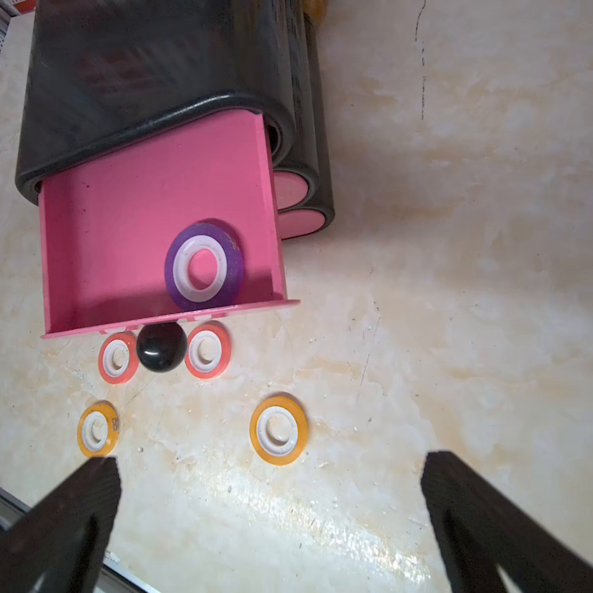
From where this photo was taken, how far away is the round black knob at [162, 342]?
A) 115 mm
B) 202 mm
B)
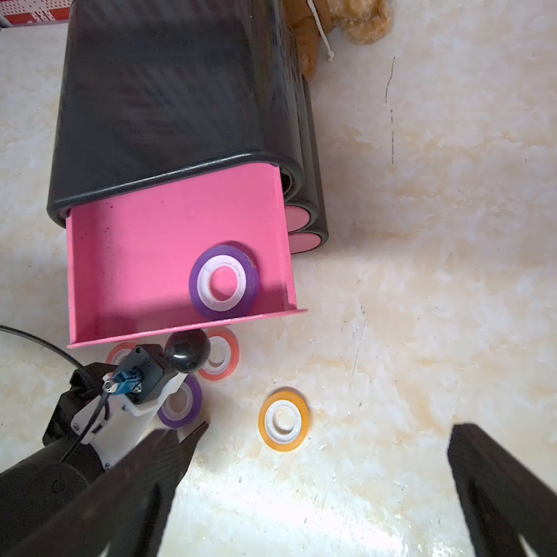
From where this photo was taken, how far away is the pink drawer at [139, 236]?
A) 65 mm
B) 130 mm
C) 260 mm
C)
